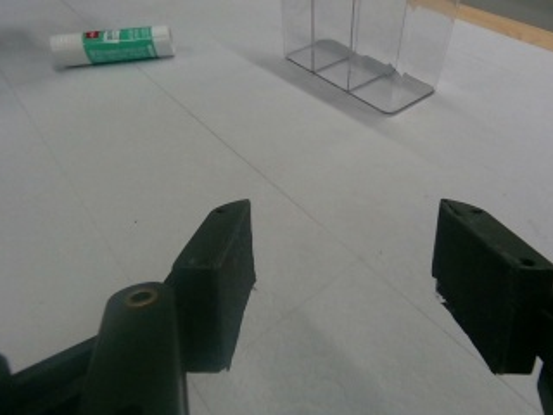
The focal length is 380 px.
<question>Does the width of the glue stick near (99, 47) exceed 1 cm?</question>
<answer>Yes</answer>
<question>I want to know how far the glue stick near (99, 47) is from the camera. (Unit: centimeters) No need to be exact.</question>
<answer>31 cm</answer>
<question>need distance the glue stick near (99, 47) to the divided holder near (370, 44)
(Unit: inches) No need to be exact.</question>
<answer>9 in</answer>
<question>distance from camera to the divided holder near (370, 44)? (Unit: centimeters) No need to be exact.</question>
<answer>25 cm</answer>
